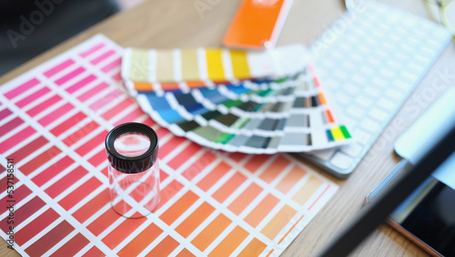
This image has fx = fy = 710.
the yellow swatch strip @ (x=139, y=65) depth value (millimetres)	594
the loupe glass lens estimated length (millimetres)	24
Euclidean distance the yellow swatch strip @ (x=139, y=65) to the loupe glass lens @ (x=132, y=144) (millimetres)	124
